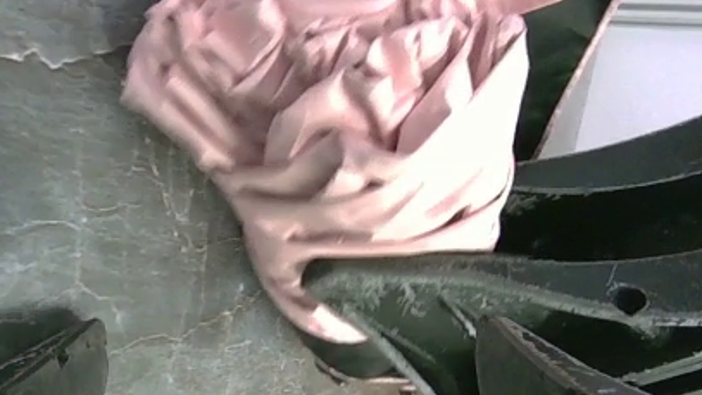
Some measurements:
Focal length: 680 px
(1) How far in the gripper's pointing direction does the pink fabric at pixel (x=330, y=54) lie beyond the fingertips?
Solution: About 31 mm.
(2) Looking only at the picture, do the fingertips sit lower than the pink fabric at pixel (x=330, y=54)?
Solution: Yes.
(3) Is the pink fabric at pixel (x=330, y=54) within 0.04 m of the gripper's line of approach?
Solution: No.
